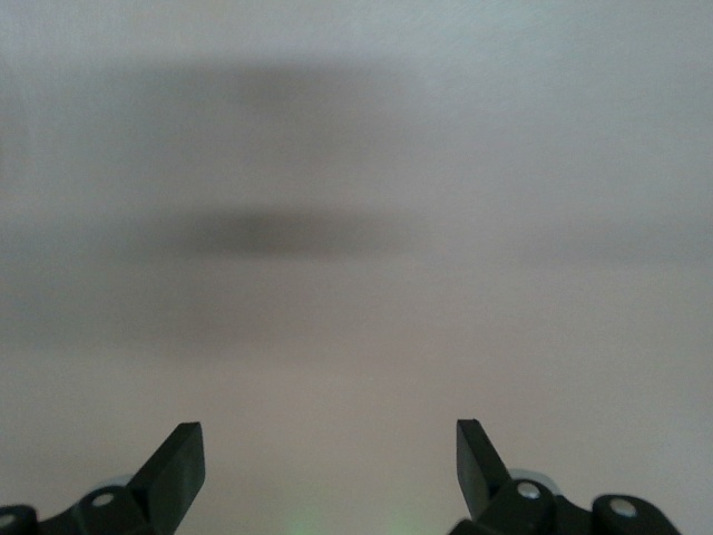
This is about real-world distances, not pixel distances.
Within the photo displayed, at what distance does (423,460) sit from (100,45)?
0.477 metres

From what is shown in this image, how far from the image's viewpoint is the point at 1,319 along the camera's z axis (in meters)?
0.407

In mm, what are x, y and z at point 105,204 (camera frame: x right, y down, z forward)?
(-207, -53, 348)

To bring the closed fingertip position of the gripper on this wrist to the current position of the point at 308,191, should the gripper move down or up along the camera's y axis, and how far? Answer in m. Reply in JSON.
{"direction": "up", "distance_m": 0.121}

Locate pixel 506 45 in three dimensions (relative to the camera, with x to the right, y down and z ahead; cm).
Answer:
(9.8, -14.9, 28.4)

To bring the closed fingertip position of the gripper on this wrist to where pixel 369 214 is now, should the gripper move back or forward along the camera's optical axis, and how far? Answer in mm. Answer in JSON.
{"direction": "forward", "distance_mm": 179}

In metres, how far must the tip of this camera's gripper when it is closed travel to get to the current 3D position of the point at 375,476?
0.370

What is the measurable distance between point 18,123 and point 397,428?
426 millimetres

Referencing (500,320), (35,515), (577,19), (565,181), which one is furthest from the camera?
(500,320)

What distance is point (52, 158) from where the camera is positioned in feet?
1.089

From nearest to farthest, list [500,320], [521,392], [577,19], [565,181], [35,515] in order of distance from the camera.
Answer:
1. [35,515]
2. [577,19]
3. [565,181]
4. [500,320]
5. [521,392]

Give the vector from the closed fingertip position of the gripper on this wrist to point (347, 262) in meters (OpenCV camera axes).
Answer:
(0.000, -0.065, 0.200)

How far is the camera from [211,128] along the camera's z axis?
1.039 ft

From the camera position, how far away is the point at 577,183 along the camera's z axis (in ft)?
1.067

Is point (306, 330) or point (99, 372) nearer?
point (306, 330)

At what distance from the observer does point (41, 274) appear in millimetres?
382

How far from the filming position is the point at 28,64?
30.1 centimetres

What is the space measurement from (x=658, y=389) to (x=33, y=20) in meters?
0.597

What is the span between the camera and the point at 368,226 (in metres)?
0.348

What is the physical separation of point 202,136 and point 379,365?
0.252m

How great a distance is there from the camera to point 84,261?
374 mm

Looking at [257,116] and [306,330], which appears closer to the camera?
[257,116]

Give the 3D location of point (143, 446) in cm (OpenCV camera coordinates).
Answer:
(-24.3, 19.9, 48.0)

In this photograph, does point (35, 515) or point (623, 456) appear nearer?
point (35, 515)

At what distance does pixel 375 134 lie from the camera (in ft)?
1.030

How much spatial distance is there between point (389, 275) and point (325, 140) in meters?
0.123

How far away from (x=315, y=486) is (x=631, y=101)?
1.591 ft
